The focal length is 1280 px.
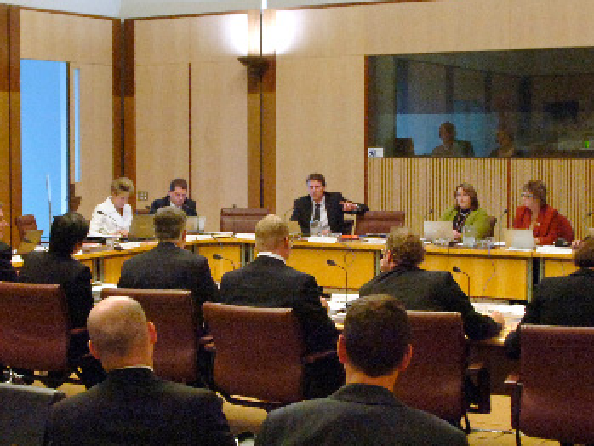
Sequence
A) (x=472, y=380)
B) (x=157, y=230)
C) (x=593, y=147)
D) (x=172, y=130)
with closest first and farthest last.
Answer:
(x=472, y=380), (x=157, y=230), (x=593, y=147), (x=172, y=130)

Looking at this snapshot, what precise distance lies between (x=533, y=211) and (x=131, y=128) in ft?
18.9

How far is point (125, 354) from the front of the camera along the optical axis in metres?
3.61

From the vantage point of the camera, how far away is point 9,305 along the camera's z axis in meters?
7.02

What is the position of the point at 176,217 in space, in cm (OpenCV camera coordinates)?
(-70, -3, 735)

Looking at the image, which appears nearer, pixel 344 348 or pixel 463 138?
pixel 344 348

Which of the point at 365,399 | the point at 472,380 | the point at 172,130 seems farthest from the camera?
the point at 172,130

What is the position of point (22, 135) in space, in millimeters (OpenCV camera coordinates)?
(-3051, -980, 14126)

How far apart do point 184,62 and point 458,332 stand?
9.65m

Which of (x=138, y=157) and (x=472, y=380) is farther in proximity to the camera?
(x=138, y=157)

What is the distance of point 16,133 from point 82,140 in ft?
3.37

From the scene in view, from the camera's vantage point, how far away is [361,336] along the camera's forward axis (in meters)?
3.35

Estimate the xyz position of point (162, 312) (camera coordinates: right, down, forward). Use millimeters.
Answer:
(-711, 472, 6718)

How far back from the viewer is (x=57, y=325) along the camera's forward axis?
693 cm

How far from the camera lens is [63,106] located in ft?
47.3

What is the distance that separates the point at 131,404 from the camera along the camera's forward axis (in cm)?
355

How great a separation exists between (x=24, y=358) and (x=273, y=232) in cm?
159

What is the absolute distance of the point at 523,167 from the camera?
12.9m

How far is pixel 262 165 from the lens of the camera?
1437 centimetres

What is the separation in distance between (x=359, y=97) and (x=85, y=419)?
34.4 ft

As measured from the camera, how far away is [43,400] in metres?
3.95

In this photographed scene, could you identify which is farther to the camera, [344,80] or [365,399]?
[344,80]

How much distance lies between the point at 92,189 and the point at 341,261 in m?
4.41
